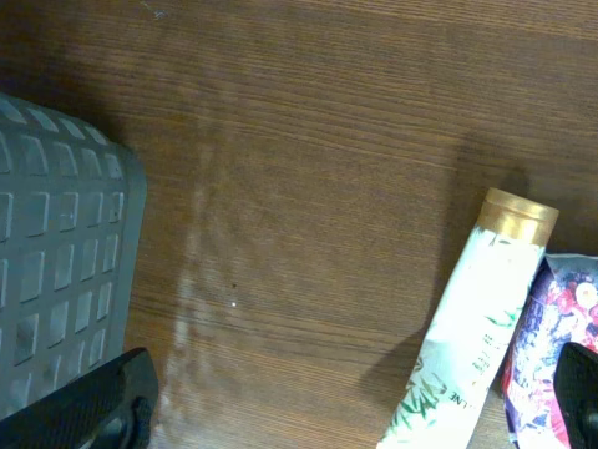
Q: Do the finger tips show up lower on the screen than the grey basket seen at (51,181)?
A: Yes.
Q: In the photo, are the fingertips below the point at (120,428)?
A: No.
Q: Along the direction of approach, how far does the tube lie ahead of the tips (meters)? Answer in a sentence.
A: The forward offset of the tube from the gripper's fingertips along the gripper's pointing direction is 0.146 m.
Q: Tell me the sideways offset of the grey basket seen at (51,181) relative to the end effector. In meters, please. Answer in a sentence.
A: Seen from the wrist camera, the grey basket is offset from the fingertips by 0.169 m left.
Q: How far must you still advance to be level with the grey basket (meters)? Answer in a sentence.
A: In the gripper's forward direction, the gap from the tips to the grey basket measures 0.137 m.
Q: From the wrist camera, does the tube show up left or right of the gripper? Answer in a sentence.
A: In the photo, the tube is found to the right of the gripper.
